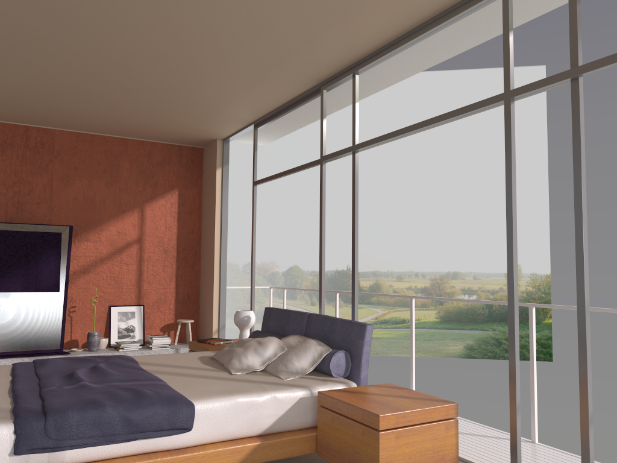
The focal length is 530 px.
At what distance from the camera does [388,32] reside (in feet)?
13.6

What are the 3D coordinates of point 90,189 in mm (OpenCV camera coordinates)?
(-2939, -565, 7209)

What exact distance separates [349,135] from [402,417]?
22.3 meters

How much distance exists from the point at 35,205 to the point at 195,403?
4948 mm

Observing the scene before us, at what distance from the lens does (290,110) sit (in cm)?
592

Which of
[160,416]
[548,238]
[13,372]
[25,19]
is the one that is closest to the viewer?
[160,416]

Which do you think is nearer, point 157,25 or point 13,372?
point 13,372

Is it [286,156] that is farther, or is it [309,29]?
[286,156]

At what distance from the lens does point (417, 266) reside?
77.1 ft

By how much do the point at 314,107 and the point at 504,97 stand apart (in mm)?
3014

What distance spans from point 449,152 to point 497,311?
23.6 ft

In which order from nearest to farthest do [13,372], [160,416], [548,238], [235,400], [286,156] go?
[160,416]
[235,400]
[13,372]
[548,238]
[286,156]

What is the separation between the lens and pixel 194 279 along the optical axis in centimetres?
784

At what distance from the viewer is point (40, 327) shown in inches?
252

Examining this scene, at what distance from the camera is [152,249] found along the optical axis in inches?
298

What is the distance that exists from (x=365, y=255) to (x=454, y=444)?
68.8 feet

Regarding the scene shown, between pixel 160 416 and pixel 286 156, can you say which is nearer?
pixel 160 416

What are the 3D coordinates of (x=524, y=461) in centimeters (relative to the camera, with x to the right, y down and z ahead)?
(142, 151, 351)

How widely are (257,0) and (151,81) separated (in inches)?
78.7

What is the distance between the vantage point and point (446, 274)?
2327cm

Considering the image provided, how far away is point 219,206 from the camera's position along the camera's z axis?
7.49m

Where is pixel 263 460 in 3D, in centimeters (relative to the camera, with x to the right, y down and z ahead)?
(-26, 134, 314)

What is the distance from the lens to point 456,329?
23030mm
